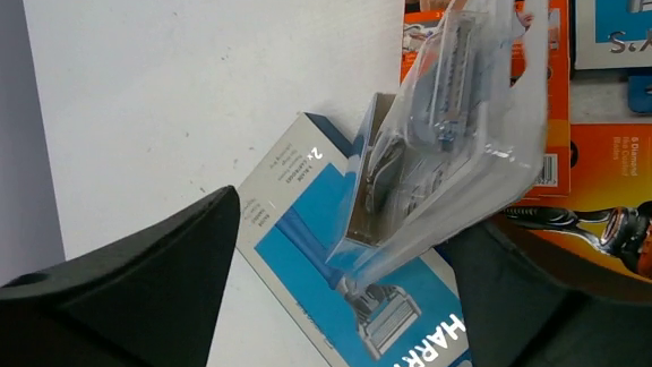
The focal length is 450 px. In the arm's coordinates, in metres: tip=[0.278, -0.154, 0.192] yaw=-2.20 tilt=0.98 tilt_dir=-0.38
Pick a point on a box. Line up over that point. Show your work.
Box: at (391, 338)
Spot straight below the gripper: (441, 182)
Gap right in the picture ≈ -0.027 m
Gap up in the picture ≈ -0.102 m
Picture right, in the arm's axes = (cos(yaw), sin(yaw)) = (cos(-2.20), sin(-2.20)) = (-0.589, -0.808)
Picture up, in the arm's axes = (-sin(yaw), cos(yaw)) = (0.808, -0.589)
Move = gap right × picture right + gap up × picture up = -0.027 × (-0.589, -0.808) + (-0.102) × (0.808, -0.589) = (-0.067, 0.082) m
Target = tip + move = (0.278, -0.154) + (-0.067, 0.082) = (0.211, -0.072) m
Length of the move = √((-0.067)² + 0.082²) = 0.106 m
Lined up before the move (within 0.02 m)? 0.106 ≥ 0.02, so no
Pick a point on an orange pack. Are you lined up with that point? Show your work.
Orange pack: at (637, 215)
Spot straight below the gripper: (441, 182)
Gap right in the picture ≈ 0.117 m
Gap up in the picture ≈ -0.016 m
Picture right, in the arm's axes = (cos(yaw), sin(yaw)) = (cos(-2.20), sin(-2.20)) = (-0.589, -0.808)
Picture up, in the arm's axes = (-sin(yaw), cos(yaw)) = (0.808, -0.589)
Move = gap right × picture right + gap up × picture up = 0.117 × (-0.589, -0.808) + (-0.016) × (0.808, -0.589) = (-0.082, -0.085) m
Target = tip + move = (0.278, -0.154) + (-0.082, -0.085) = (0.196, -0.239) m
Length of the move = √((-0.082)² + (-0.085)²) = 0.118 m
Lined up (within 0.02 m)? 0.118 ≥ 0.02, so no
